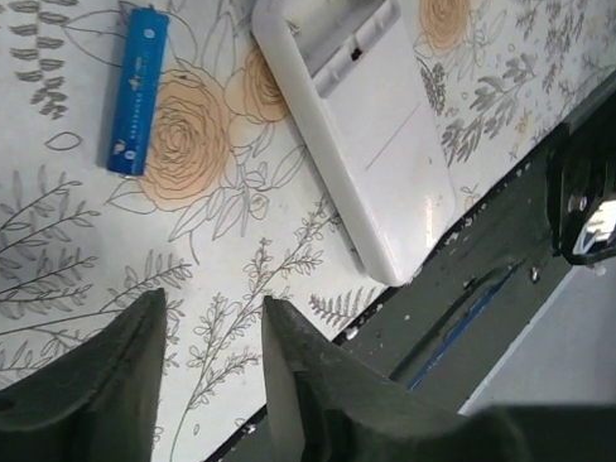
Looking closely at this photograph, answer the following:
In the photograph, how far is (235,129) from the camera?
173 millimetres

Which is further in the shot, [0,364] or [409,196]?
[409,196]

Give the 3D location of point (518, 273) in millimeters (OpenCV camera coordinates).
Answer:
(129, 27, 363)

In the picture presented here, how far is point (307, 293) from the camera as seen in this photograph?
219mm

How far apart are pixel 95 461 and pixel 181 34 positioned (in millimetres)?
124

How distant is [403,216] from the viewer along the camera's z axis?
0.729ft

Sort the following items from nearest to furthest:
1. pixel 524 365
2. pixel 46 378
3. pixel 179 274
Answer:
pixel 46 378
pixel 179 274
pixel 524 365

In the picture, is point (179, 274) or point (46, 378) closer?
point (46, 378)

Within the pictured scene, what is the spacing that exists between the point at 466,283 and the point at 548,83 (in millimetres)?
128

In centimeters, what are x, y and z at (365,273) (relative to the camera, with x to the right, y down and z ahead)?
(2.4, 1.9, 24.6)

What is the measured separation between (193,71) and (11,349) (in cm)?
9.3

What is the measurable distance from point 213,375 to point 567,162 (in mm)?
273

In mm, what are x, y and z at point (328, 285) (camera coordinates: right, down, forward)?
(8, 23, 228)

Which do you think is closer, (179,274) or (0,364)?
(0,364)

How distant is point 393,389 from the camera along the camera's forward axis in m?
0.088

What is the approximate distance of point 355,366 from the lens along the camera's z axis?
3.84 inches

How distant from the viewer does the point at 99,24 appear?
13.2 centimetres

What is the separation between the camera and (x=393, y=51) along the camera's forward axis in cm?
19.6

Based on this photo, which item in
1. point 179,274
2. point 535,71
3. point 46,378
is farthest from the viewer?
point 535,71

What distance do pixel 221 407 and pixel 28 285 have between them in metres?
0.091

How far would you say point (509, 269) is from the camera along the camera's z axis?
14.02 inches

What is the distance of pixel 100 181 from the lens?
0.141 metres

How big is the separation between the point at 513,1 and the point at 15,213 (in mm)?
260
